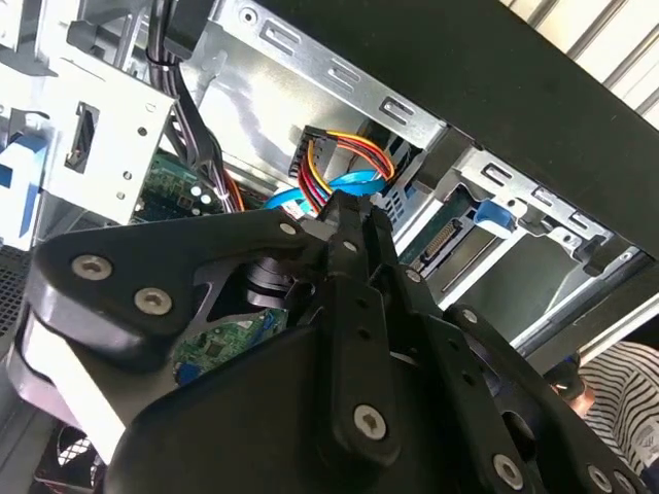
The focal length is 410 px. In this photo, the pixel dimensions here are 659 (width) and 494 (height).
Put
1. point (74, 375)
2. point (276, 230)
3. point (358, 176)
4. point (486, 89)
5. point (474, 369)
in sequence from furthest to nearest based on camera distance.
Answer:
point (358, 176)
point (486, 89)
point (276, 230)
point (474, 369)
point (74, 375)

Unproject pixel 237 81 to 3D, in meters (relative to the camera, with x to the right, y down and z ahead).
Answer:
(-0.065, -0.117, 0.292)

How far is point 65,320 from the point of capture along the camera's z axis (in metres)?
0.065

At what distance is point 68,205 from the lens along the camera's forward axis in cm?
20.0

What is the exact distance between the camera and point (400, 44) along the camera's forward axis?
12.3 centimetres

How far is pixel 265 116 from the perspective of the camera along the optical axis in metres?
0.308

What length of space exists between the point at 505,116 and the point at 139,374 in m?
0.130

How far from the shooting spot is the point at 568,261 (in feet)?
0.682

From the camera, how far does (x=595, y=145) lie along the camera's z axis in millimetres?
141

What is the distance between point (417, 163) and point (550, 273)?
0.305ft

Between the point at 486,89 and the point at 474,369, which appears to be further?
the point at 486,89

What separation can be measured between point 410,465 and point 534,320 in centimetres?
16.5

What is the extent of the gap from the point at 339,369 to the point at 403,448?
0.057 feet

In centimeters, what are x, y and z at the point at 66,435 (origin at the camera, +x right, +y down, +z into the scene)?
(-21.8, 15.9, 33.7)

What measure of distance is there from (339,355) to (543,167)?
0.115 metres

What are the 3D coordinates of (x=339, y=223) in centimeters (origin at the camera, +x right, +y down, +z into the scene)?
(0.4, -0.7, 12.9)

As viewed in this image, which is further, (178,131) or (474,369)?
(178,131)

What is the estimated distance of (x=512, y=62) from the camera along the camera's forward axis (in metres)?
0.125

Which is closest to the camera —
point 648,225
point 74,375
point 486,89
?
point 74,375

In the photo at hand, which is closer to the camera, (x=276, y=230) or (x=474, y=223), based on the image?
(x=276, y=230)

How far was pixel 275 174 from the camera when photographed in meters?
0.335

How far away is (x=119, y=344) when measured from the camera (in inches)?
2.55

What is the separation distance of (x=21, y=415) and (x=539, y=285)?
41.0 centimetres
